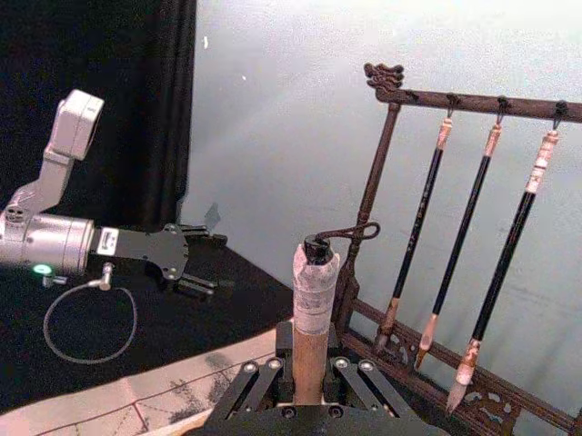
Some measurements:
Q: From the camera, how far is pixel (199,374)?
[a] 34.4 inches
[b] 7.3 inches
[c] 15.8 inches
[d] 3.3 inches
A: [c]
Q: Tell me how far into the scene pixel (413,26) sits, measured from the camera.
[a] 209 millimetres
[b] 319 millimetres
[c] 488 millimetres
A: [c]
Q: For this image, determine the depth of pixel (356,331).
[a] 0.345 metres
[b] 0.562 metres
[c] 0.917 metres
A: [b]
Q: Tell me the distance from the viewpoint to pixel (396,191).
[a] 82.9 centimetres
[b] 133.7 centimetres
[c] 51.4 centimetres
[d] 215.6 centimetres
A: [c]
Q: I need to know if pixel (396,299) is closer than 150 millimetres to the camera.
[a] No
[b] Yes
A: [a]
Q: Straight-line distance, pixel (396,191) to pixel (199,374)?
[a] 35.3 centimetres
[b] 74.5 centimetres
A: [a]
